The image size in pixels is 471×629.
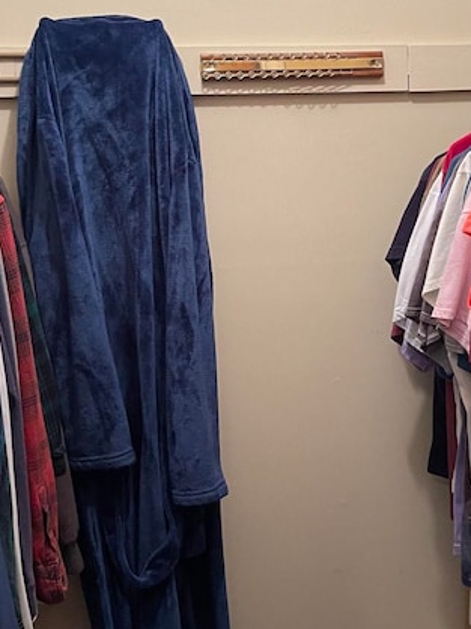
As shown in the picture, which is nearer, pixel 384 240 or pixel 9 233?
pixel 9 233

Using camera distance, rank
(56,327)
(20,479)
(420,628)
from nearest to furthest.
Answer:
(20,479) → (56,327) → (420,628)

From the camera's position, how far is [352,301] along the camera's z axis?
189 cm

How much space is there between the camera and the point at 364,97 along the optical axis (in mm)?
1820

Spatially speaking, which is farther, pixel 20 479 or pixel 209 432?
pixel 209 432

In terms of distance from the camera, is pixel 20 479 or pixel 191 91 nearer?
pixel 20 479

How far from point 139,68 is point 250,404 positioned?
738mm

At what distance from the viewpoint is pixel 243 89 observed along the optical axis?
69.8 inches

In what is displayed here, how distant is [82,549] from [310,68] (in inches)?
42.5

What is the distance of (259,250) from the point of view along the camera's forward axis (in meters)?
1.84

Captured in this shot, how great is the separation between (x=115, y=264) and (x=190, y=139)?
0.28 m

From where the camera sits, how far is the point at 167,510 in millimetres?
1712

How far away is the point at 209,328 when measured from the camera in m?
1.71

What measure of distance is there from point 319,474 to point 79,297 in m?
0.69

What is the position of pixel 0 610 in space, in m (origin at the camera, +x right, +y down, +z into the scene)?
(-0.29, 0.37, 1.10)

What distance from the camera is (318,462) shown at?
6.30 feet

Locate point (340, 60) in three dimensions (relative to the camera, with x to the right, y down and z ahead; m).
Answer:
(0.22, -0.53, 1.78)

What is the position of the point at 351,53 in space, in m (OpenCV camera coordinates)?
(0.24, -0.55, 1.78)

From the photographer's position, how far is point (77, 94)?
166 cm

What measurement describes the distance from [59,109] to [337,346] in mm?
767

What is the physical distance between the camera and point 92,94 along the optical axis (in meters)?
1.66

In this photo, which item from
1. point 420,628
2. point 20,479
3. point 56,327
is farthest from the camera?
point 420,628

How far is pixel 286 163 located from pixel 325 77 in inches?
7.7
